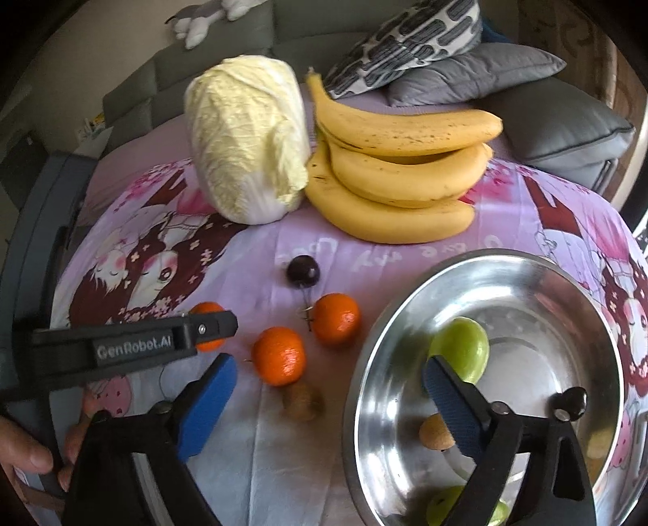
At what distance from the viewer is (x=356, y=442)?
11.3cm

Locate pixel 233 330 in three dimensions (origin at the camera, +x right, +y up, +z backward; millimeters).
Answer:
(-65, -31, -161)

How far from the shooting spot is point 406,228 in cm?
20.6

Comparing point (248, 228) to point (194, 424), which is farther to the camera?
point (248, 228)

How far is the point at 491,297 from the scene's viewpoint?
168mm

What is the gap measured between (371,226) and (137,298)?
0.274 metres

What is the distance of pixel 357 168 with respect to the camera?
0.186 metres

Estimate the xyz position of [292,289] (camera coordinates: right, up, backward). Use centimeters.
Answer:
(-3.0, -0.4, -20.5)

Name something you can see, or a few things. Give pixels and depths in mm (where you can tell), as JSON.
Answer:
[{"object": "small tan round fruit", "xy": [433, 435], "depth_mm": 117}, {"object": "pale yellow-white napa cabbage", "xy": [247, 138], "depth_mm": 150}, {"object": "shiny round steel bowl", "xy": [587, 316]}, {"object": "small brownish fuzzy fruit", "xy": [301, 401], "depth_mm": 141}, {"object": "dark red cherry", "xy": [568, 403]}, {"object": "pale green oval fruit", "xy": [460, 347], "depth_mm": 129}]

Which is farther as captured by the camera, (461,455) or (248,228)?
(248,228)

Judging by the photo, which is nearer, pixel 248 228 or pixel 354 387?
pixel 354 387

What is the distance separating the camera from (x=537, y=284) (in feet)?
0.501

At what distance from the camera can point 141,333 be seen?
71mm

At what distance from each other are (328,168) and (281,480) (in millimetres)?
249

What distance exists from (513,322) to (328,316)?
5.91 inches

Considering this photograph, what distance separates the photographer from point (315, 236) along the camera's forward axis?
0.229 meters

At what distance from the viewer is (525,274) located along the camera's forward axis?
155mm

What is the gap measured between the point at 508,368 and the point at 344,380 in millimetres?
126
